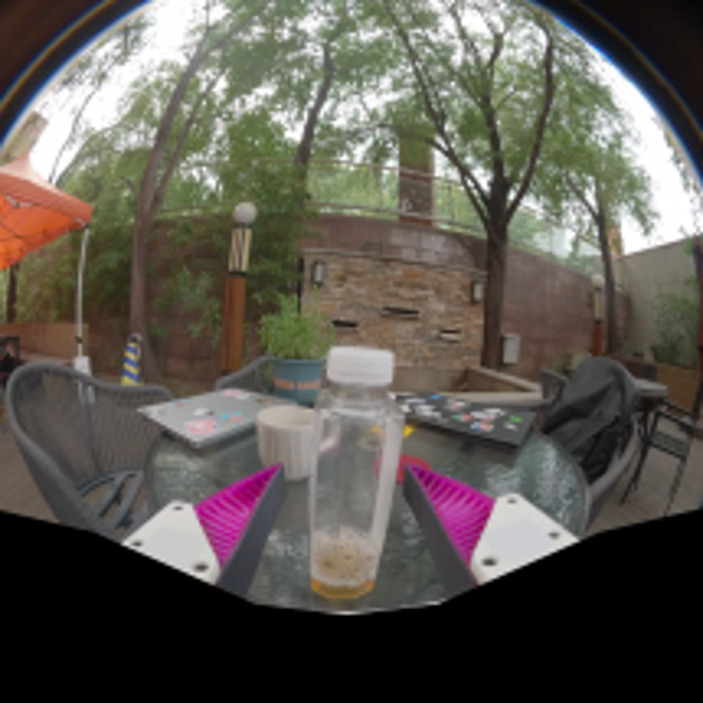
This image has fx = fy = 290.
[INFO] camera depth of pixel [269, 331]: 28 inches
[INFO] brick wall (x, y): [407, 302]
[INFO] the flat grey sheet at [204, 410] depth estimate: 21 inches
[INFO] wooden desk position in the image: no wooden desk visible
